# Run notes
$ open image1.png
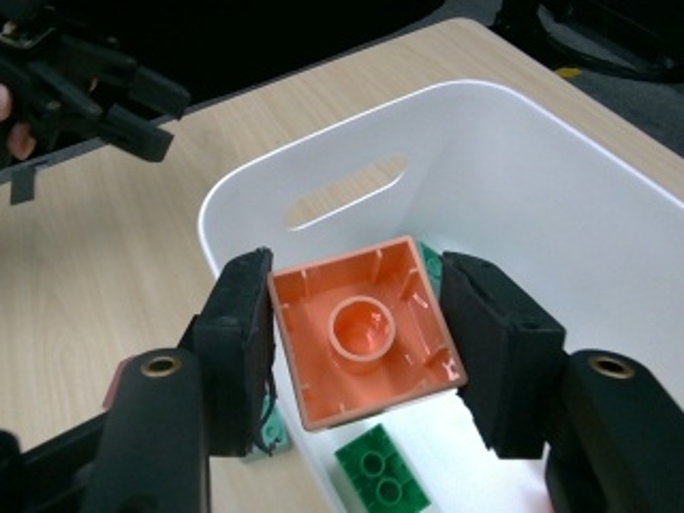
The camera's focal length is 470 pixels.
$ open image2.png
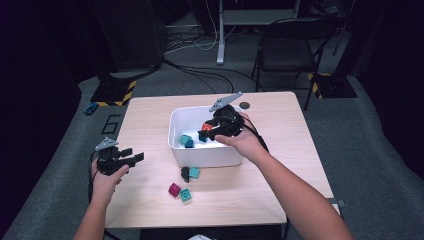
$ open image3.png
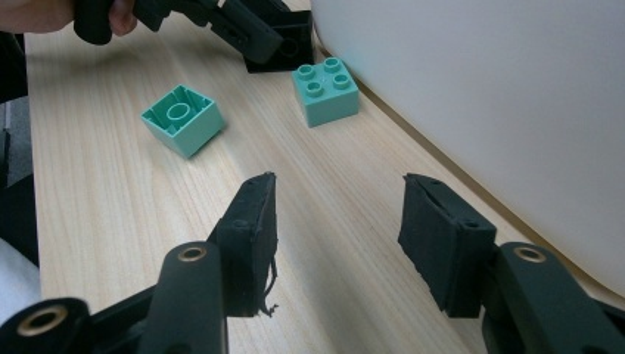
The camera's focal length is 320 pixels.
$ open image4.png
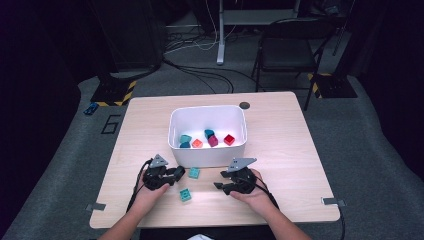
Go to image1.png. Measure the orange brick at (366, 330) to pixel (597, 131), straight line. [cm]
43.8 cm

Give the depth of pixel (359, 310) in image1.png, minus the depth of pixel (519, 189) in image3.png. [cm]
-3.1 cm

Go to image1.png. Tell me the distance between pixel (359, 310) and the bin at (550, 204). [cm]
19.8 cm

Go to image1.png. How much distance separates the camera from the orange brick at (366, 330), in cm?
10.1 cm

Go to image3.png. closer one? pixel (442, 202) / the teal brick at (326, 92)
Pixel (442, 202)

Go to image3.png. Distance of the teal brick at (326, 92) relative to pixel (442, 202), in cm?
11.6 cm

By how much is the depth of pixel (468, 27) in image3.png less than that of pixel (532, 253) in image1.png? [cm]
17.9 cm

